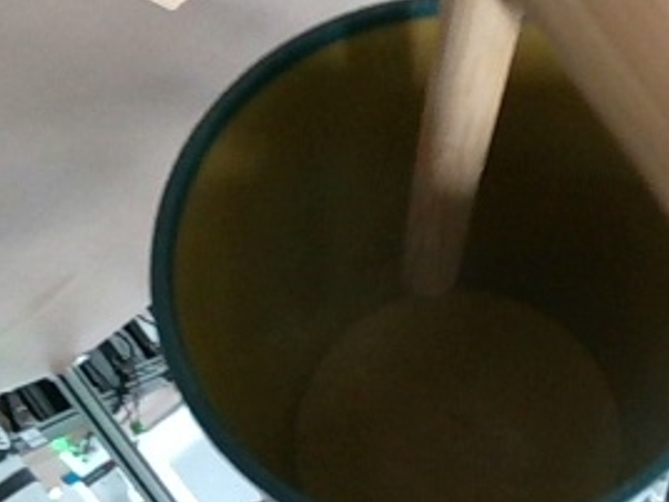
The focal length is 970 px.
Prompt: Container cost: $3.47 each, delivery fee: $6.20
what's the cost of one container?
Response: $3.47 each

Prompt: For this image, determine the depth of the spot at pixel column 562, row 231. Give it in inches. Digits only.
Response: 6.7

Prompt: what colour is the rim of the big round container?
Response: The rim is dark green or teal.

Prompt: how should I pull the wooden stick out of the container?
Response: Grip it near its upper end and lift along its length so it doesn't knock the container wall.

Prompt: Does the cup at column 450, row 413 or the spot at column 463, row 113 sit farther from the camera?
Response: cup

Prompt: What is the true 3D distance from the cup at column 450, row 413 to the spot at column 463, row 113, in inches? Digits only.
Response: 3.3

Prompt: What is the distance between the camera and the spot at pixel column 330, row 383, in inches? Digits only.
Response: 7.9

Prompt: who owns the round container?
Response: I can't tell who owns it from a photo.

